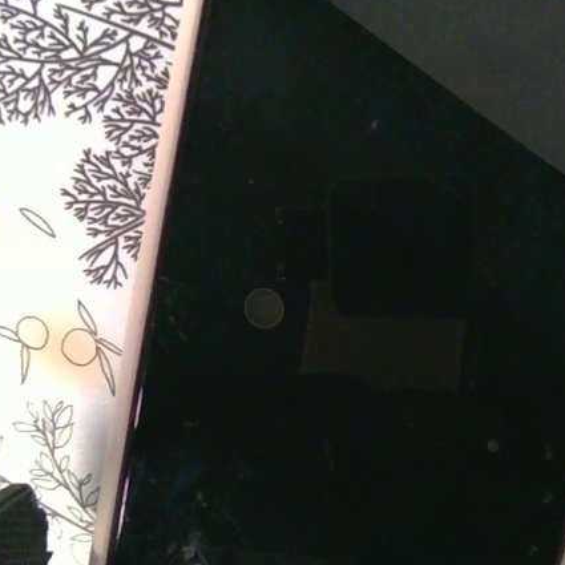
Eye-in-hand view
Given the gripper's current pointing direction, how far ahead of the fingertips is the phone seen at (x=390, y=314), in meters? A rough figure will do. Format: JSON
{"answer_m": 0.01}

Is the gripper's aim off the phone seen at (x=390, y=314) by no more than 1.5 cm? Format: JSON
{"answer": false}

